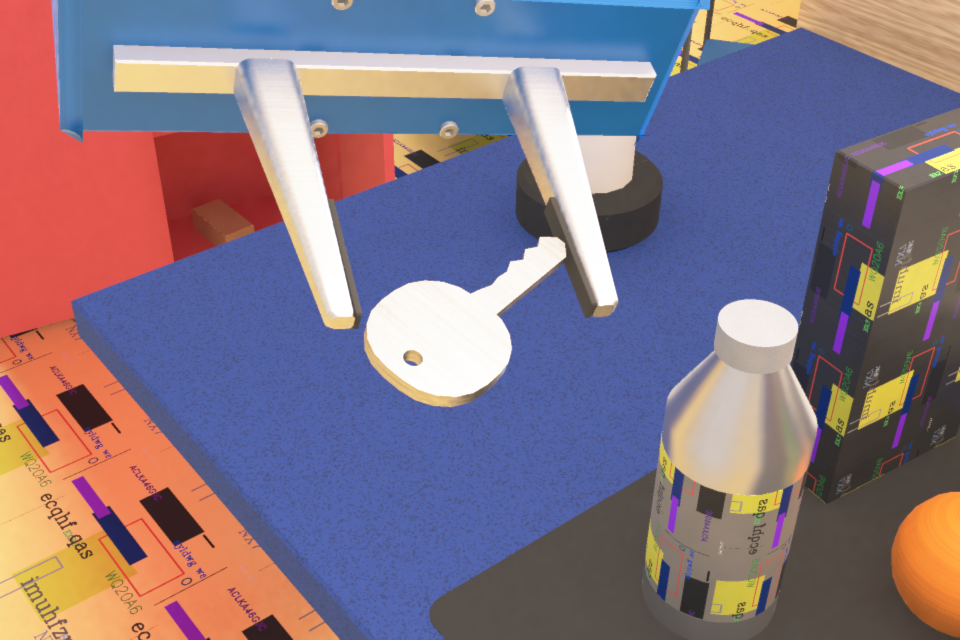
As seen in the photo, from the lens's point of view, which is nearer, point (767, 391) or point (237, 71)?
point (237, 71)

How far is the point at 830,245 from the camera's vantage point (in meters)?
0.54

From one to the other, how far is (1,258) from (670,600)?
1475 millimetres

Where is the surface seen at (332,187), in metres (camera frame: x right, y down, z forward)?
(-0.245, -0.220, 2.029)

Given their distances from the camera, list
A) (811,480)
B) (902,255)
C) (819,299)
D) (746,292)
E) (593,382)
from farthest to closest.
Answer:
(746,292), (593,382), (811,480), (819,299), (902,255)

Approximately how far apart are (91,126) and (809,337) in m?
0.38

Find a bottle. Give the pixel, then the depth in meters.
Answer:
[729,480], 0.474 meters

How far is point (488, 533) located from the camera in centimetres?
58.3

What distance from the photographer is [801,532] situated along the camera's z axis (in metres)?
0.58

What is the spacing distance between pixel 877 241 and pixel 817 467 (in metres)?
0.13

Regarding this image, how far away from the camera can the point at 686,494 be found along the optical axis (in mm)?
490

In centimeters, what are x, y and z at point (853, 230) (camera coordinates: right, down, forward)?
(16.0, -3.8, 52.5)

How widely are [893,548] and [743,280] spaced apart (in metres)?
0.25

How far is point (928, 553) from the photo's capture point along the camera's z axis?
0.51 metres

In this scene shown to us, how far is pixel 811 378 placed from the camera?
57.9 cm

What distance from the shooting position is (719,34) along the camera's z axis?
276.0cm

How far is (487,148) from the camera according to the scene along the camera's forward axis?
34.85 inches

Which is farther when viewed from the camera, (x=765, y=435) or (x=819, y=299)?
(x=819, y=299)
